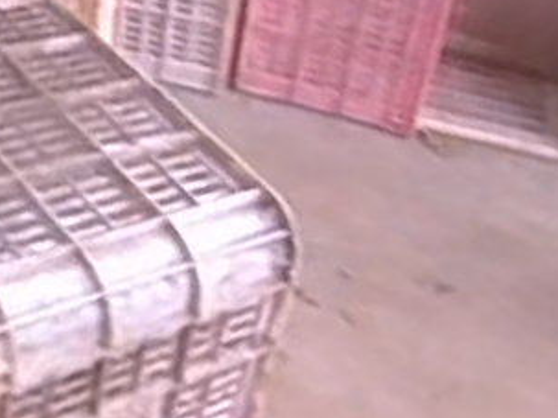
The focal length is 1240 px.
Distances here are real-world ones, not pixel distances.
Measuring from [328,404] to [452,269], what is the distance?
0.212 metres

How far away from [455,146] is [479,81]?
9.0cm

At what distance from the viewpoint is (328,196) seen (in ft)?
4.808

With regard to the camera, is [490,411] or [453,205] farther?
[453,205]

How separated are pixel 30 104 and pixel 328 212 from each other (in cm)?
60.4

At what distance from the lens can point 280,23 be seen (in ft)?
4.604

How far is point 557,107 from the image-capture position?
1.389 metres

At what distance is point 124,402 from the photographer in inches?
34.38

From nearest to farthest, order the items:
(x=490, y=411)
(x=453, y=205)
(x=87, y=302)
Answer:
(x=87, y=302)
(x=490, y=411)
(x=453, y=205)

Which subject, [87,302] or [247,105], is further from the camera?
[247,105]

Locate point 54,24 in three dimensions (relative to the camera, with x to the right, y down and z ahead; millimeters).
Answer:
(-186, -154, 1023)

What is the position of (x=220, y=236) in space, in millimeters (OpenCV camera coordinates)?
(-41, 19, 863)

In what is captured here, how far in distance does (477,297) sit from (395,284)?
0.275 feet

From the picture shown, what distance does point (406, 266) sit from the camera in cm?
133.2

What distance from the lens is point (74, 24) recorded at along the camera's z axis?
1025 millimetres

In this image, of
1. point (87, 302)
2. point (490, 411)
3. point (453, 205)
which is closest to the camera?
point (87, 302)

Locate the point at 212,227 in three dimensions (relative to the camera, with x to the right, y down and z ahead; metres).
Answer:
(-0.046, 0.013, 0.863)

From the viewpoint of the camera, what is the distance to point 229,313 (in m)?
0.880

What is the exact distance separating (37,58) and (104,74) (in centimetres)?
5.5

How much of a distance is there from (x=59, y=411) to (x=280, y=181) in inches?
26.80

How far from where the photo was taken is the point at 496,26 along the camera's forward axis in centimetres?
141.1

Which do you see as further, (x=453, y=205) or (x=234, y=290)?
(x=453, y=205)

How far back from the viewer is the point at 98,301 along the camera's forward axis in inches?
31.91
